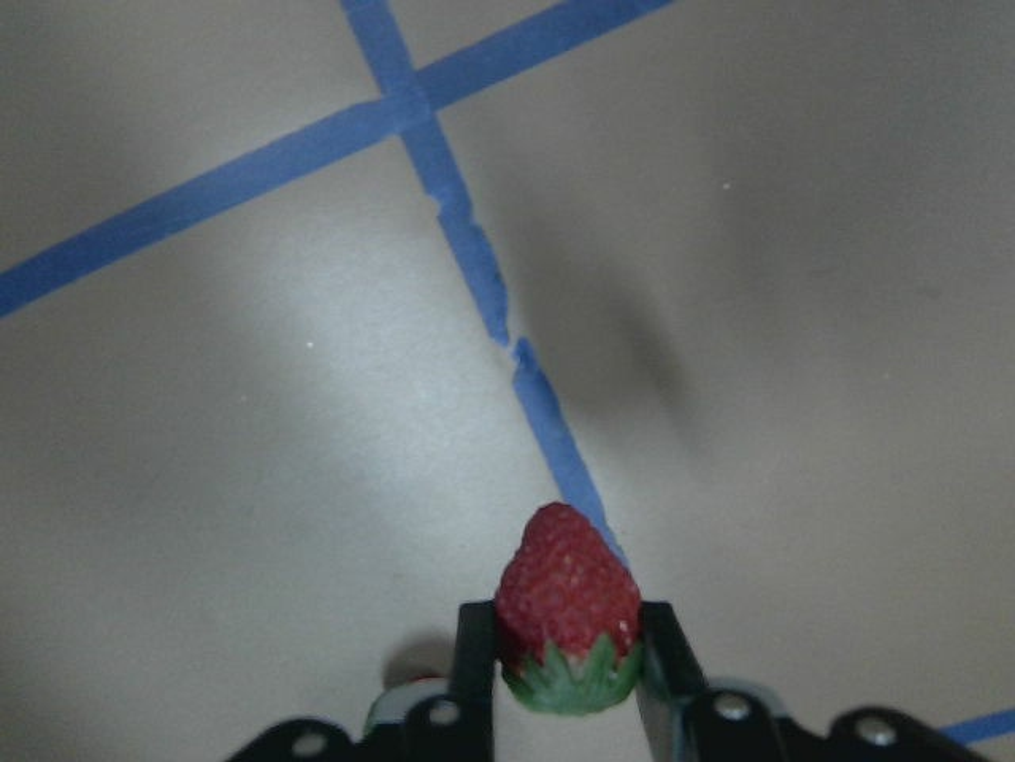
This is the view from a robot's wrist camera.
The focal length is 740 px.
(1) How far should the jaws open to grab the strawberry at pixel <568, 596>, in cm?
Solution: 2.8
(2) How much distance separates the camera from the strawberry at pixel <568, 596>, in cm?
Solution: 13.7
